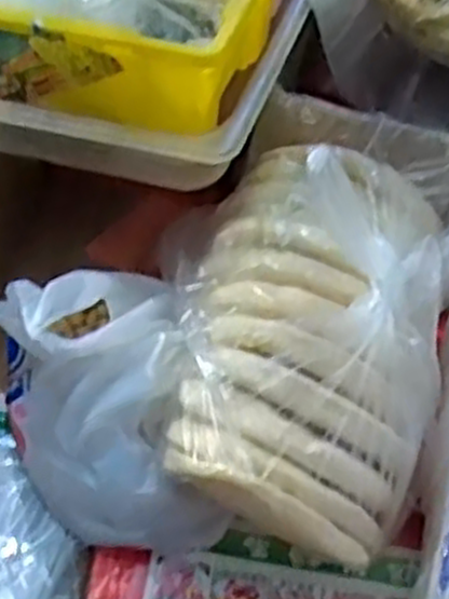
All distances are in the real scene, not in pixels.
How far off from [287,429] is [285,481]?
35 millimetres

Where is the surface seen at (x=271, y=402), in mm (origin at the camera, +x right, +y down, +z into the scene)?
(30, 66, 551)

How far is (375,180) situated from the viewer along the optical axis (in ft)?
2.149

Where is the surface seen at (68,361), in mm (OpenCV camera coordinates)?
(-109, 43, 588)

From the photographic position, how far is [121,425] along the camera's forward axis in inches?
23.65

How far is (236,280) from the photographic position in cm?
61.1

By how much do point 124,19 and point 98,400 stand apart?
306 millimetres

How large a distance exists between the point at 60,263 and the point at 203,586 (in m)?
0.357

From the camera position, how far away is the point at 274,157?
0.702 m

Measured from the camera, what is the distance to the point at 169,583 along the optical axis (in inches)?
24.17

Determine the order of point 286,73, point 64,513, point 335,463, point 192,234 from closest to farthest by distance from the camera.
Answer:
1. point 335,463
2. point 64,513
3. point 192,234
4. point 286,73

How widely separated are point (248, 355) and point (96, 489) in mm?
146

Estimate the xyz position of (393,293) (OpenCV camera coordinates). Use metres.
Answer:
(0.113, -0.004, 0.585)

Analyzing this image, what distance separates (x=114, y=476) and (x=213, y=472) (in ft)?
0.306

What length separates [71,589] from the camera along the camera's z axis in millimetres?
599

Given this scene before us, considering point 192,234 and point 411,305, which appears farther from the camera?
point 192,234

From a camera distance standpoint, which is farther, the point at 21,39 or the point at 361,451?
the point at 21,39

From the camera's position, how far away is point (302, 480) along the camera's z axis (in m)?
0.527

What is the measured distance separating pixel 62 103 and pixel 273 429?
1.081 feet

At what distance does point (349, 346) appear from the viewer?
1.877 ft

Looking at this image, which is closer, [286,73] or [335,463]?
[335,463]

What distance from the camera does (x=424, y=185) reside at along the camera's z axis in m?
0.742

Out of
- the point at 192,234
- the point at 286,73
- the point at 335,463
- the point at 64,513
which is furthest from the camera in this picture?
the point at 286,73
